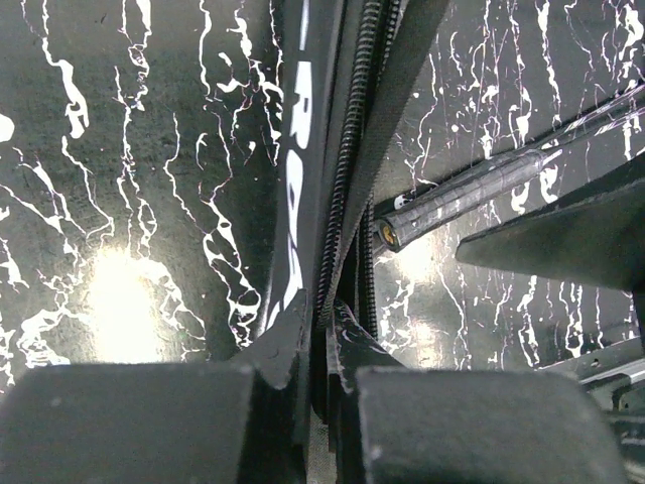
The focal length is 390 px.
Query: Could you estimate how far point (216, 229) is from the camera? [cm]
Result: Its depth is about 30.4 centimetres.
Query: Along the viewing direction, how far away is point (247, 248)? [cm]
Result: About 31.2 centimetres from the camera.
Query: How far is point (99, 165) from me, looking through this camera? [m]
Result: About 0.278 metres.
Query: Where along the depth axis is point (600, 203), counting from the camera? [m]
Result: About 0.149 metres.
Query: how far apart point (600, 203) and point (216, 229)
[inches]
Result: They're about 9.6 inches apart.
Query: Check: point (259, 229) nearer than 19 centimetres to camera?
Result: nope
